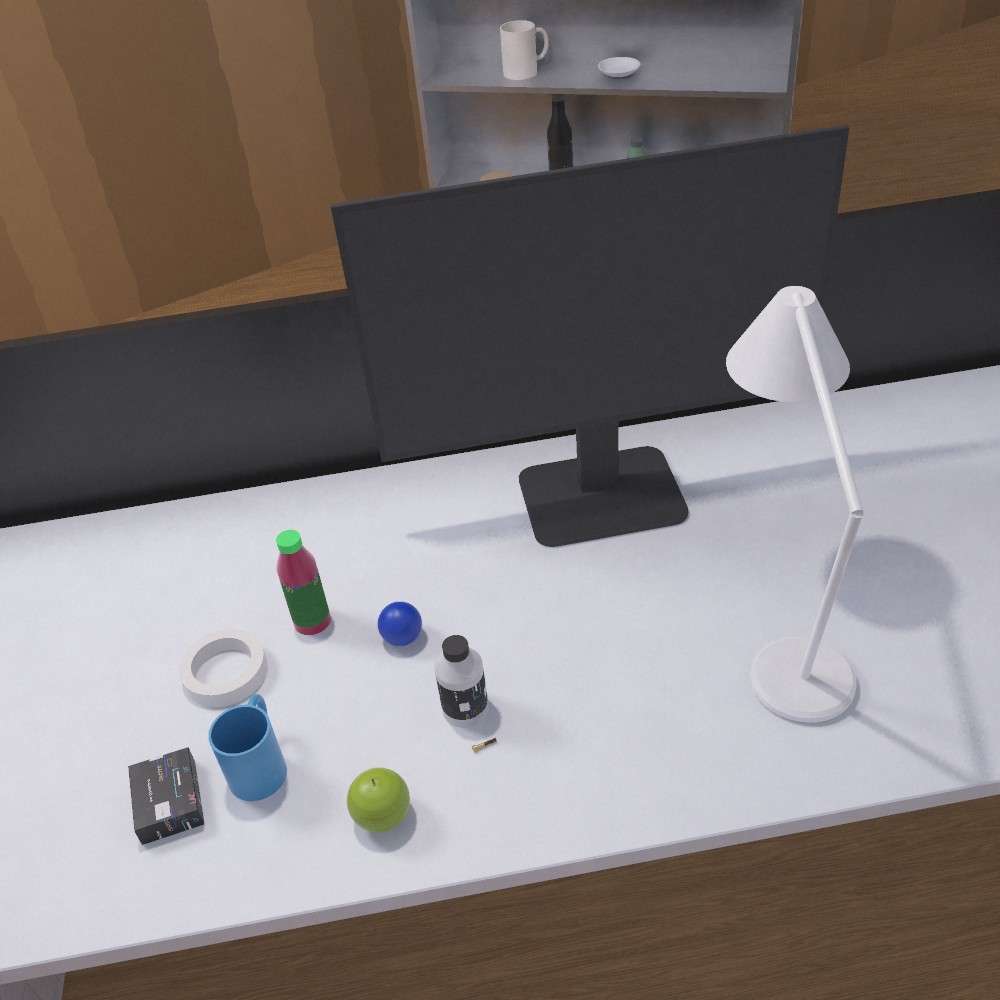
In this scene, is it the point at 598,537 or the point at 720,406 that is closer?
the point at 598,537

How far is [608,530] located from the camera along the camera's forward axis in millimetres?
1499

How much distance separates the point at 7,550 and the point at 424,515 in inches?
24.12

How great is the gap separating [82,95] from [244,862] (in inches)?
98.67

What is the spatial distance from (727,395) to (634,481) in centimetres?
18.8

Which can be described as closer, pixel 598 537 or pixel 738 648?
pixel 738 648

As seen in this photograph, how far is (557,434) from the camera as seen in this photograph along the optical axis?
169.7 cm

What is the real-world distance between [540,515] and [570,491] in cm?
6.5

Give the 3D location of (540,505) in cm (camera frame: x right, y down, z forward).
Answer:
(5.8, 0.8, 154.8)

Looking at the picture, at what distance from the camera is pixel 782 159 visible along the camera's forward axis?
1.257 m

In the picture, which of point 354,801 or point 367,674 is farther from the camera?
point 367,674

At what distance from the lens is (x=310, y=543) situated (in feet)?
5.059

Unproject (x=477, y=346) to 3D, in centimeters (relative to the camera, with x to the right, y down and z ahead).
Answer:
(-2.8, -19.2, 135.3)

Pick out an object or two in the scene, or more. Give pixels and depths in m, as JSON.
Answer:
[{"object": "monitor", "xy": [582, 308], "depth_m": 1.343}, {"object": "ball", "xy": [399, 623], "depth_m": 1.349}]

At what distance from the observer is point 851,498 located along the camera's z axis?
1.028 metres

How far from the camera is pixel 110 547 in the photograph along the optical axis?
156.9 cm

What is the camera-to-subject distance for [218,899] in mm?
1147

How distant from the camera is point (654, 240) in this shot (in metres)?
1.298
